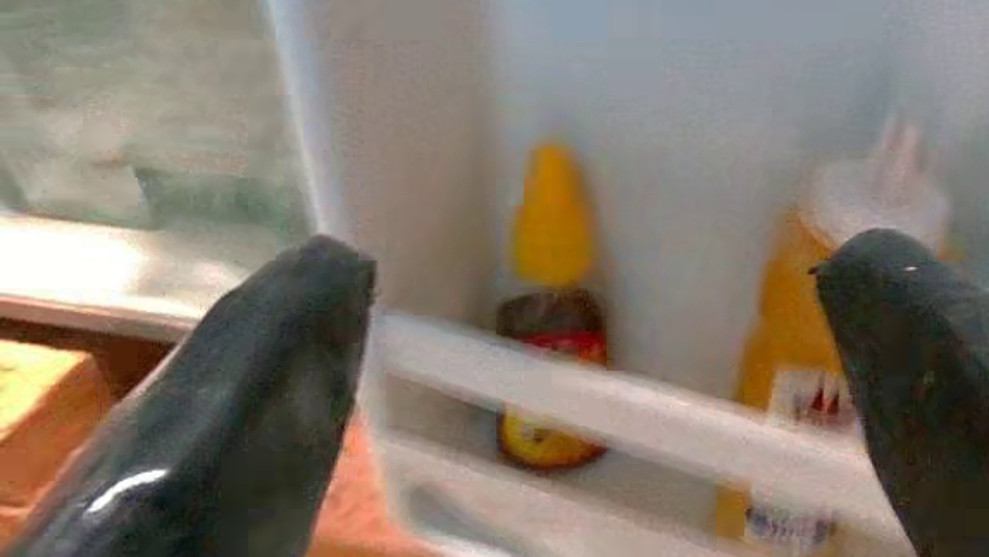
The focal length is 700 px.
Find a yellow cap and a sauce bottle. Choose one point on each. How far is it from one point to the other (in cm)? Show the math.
Yellow cap: pixel (553, 228), depth ≈ 25.9 cm
Sauce bottle: pixel (557, 314), depth ≈ 27.3 cm
Difference in the image plane ≈ 3.4 cm
Depth difference = 27.3 - 25.9 = 1.4 cm
Total distance = √(difference in the image plane² + depth difference²) = √(3.4² + 1.4²) = 3.7 cm
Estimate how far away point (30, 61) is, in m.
0.46
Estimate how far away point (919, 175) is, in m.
0.19
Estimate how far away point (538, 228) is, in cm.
26.0
